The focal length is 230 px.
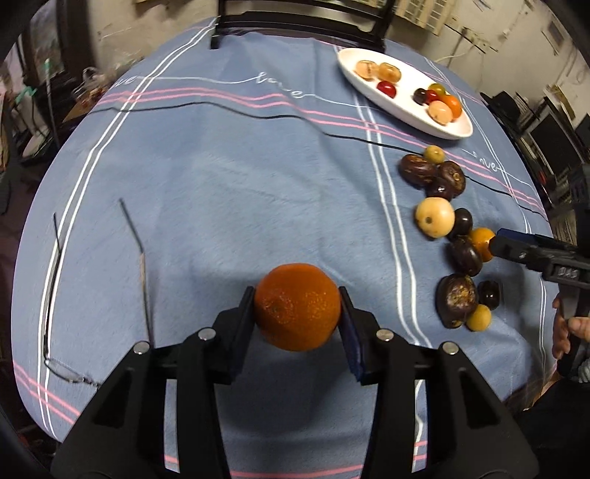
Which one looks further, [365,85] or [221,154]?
[365,85]

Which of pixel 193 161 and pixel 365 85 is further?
pixel 365 85

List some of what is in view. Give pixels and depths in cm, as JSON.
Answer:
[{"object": "blue cloth", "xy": [221, 206], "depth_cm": 16.3}, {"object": "white plate", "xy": [406, 111], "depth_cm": 22.1}]

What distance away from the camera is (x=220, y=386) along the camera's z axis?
0.113 meters

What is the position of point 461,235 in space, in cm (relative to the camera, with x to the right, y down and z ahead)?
(15.7, 0.2, 17.2)

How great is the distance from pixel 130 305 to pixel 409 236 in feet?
0.763

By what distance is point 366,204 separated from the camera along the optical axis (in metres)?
0.190

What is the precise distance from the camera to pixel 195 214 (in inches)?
6.17

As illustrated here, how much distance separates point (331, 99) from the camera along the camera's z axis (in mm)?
254

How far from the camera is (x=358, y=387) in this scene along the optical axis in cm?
12.5

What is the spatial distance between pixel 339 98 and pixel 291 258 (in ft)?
0.752

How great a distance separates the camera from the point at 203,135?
0.616 feet

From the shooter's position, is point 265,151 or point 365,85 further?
point 365,85

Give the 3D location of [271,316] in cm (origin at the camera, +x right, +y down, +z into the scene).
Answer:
(-1.0, 3.6, 9.3)

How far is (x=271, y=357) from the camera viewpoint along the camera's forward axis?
126 mm

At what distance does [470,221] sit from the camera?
0.570ft

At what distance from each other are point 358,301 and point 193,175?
0.161m

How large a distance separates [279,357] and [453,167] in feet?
0.880
